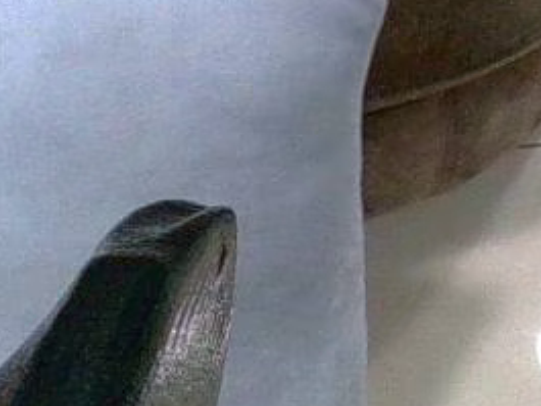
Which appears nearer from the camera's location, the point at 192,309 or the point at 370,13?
the point at 192,309

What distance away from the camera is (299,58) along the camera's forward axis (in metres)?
0.294

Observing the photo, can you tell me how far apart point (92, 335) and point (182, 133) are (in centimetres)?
22.7

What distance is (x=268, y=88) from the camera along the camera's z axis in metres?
0.294

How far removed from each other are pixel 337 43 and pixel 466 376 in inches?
13.25

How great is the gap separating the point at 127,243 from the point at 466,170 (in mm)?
518

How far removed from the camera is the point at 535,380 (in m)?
0.557

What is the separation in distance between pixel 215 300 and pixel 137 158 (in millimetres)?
205

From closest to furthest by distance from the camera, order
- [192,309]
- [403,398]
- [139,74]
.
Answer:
[192,309]
[139,74]
[403,398]

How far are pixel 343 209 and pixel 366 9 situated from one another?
0.271 ft

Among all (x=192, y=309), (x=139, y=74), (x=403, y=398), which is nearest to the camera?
(x=192, y=309)

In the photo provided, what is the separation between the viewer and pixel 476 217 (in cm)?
63.7

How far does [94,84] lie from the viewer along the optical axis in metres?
0.292

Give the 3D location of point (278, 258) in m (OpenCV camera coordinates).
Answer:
(0.003, 0.021, 0.323)

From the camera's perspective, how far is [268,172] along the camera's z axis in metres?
0.306

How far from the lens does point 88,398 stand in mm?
66

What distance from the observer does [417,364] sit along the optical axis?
22.40 inches

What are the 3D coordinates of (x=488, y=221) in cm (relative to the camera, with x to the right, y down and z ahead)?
(16.9, 1.5, 63.4)

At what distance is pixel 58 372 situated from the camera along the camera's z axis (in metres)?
0.069

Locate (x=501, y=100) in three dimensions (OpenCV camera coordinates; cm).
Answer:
(14.7, -6.5, 51.8)

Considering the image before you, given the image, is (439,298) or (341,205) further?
(439,298)

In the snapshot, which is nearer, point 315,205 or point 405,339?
point 315,205

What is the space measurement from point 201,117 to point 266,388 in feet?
0.396
